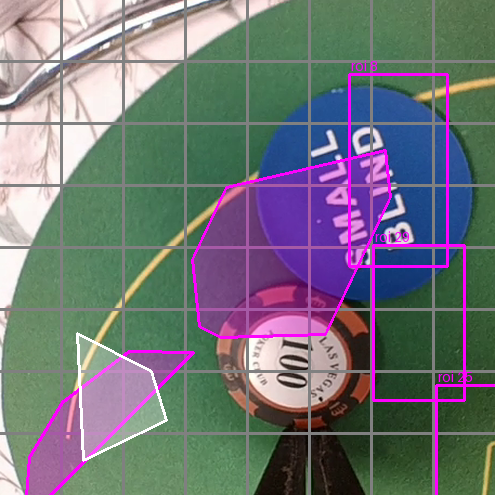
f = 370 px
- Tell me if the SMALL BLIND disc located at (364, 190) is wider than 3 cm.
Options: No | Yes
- Yes
